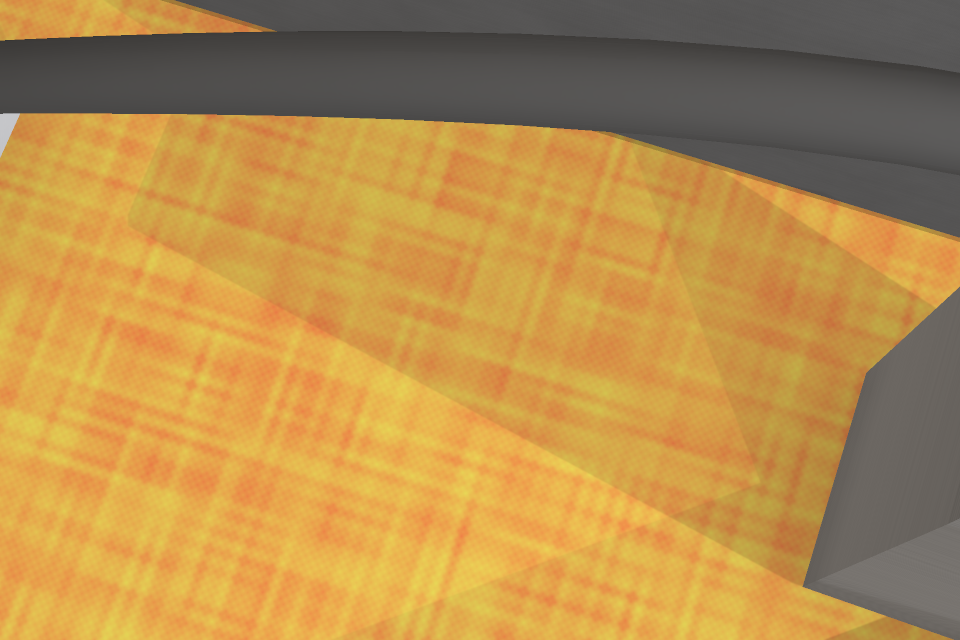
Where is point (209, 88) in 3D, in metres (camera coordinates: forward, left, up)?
(0.260, 0.045, 0.038)

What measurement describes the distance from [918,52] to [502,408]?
33.5 cm

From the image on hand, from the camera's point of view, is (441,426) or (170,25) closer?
(441,426)

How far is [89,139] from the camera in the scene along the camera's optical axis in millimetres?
428

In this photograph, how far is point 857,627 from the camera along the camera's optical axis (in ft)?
1.30

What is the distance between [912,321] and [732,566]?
81mm

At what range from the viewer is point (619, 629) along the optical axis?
0.40 meters

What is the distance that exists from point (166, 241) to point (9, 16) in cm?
8.1

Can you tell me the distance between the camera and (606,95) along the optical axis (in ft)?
0.74

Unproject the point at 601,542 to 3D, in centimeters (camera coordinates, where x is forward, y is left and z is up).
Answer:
(40.1, -3.1, -5.7)

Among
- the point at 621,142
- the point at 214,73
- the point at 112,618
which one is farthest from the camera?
the point at 621,142

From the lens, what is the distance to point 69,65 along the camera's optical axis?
10.91 inches

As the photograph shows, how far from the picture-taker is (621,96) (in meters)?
0.23

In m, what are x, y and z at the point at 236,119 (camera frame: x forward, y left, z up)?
(0.430, 0.067, 0.055)

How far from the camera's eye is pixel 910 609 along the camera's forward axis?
1.219 ft

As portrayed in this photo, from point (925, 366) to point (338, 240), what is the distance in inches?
6.34

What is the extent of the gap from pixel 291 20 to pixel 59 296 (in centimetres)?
45.4

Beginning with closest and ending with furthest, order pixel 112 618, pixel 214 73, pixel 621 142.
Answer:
pixel 214 73
pixel 112 618
pixel 621 142

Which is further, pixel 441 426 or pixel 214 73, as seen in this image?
pixel 441 426

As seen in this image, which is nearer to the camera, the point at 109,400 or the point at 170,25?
the point at 109,400

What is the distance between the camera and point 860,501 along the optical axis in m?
0.36

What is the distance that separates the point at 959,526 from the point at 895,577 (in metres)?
0.07

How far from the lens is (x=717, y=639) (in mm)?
395
